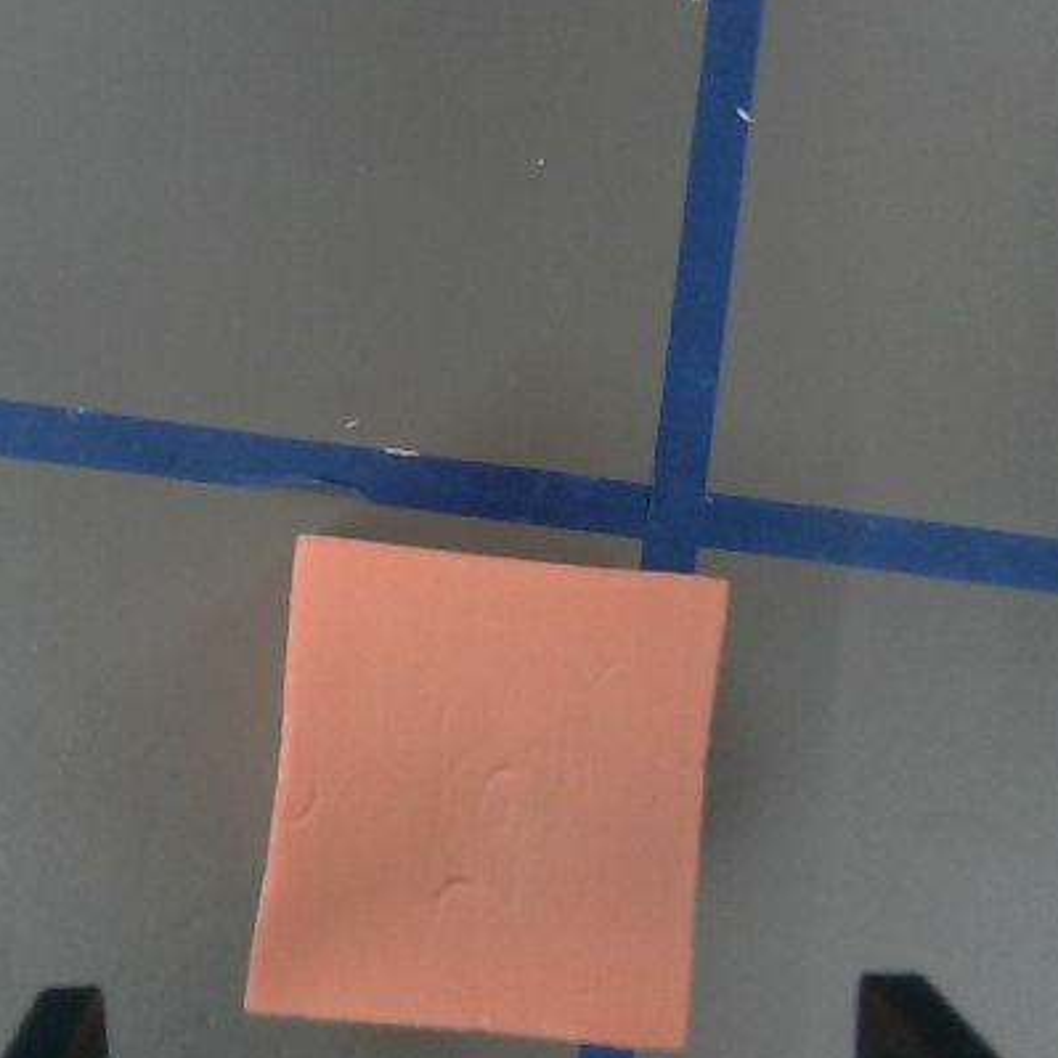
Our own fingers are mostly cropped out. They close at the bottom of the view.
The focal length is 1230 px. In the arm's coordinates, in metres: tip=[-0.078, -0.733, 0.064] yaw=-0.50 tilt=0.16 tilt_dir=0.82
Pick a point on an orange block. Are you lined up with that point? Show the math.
Orange block: at (489, 788)
Where the gripper would land: (473, 1010)
Error right in the image ≈ 0.003 m
Error up in the image ≈ 0.029 m
Image right, in the arm's axes = (cos(yaw), sin(yaw)) = (cos(-0.50), sin(-0.50)) = (0.878, -0.479)
Image up, in the arm's axes = (-sin(yaw), cos(yaw)) = (0.479, 0.878)
Move = error right * image right + error up * image up = 0.003 * (0.878, -0.479) + 0.029 * (0.479, 0.878) = (0.017, 0.024) m
Target = tip + move = (-0.078, -0.733) + (0.017, 0.024) = (-0.061, -0.709) m
Length of the move = sqrt(0.017^2 + 0.024^2) = 0.029 m
Lined up (within 0.02 m)? 0.029 >= 0.02, so no
